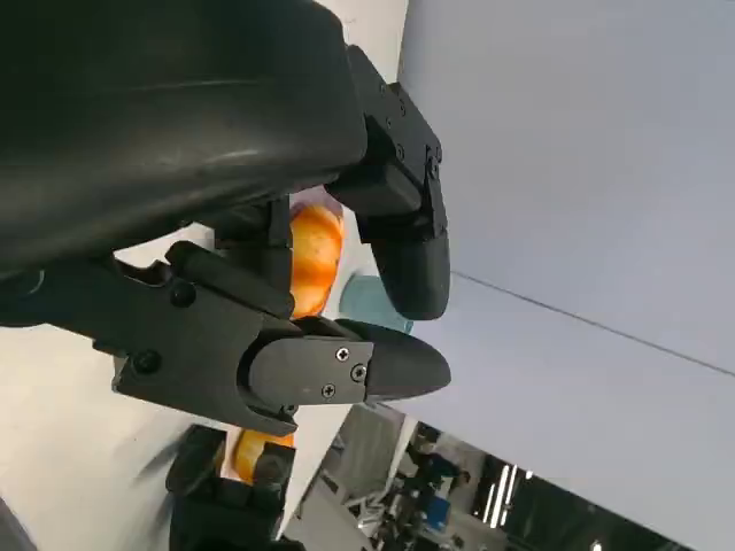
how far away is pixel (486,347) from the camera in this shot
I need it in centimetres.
71.1
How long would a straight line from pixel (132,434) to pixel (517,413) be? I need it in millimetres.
613
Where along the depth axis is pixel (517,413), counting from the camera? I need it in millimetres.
749
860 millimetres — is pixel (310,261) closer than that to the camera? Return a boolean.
true
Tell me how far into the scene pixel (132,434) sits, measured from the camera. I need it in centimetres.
30.1
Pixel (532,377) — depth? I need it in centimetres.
69.7
